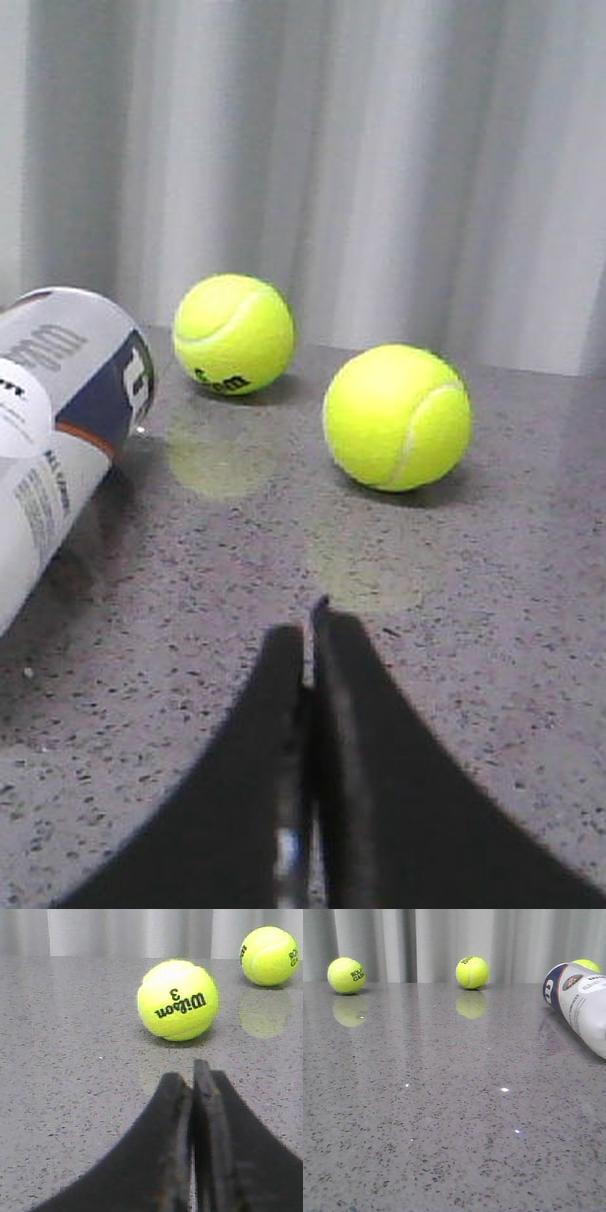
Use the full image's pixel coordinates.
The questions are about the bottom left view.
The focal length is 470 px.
The width across the tennis ball at 178,1001 works out to 66 mm.
By my estimate, the tennis ball at 178,1001 is 366 mm from the camera.
